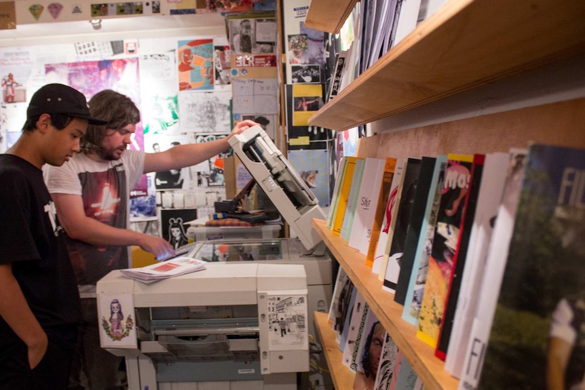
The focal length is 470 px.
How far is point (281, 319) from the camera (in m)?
1.158
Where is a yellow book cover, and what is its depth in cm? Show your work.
Pixel: (381, 209)
Opposite edges: (368, 266), (391, 157)
Size in the image = sqrt((391 - 368)**2 + (266 - 157)**2) = 111 px
Real size ~ 21.1 cm
Distance = focal length * real size / size in the image = 470 * 21.1 / 111 = 89.3 cm
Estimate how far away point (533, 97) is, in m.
0.717
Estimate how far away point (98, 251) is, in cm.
153.3
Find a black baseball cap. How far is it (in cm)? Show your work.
Pixel: (61, 103)
Opposite edges: (31, 98), (107, 121)
Size in the image = sqrt((107 - 31)**2 + (121 - 98)**2) = 79 px
Real size ~ 21.4 cm
Distance = focal length * real size / size in the image = 470 * 21.4 / 79 = 127.3 cm
